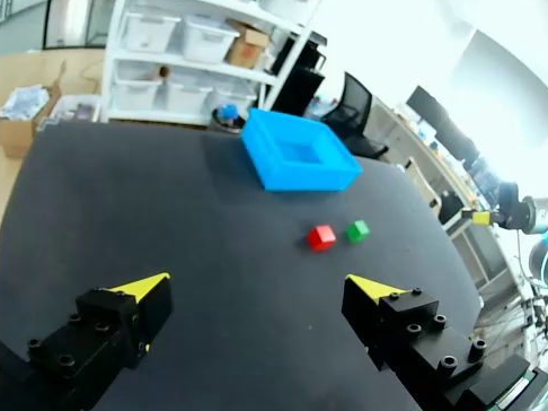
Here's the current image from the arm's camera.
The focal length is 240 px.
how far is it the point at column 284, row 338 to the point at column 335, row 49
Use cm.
242.9 centimeters.
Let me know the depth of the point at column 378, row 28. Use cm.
185.6 centimeters.
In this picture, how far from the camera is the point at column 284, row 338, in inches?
10.4 inches.
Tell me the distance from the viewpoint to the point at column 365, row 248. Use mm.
455 millimeters.
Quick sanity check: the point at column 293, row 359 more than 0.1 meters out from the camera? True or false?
True.
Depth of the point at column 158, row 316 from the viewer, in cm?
8.5 centimeters.
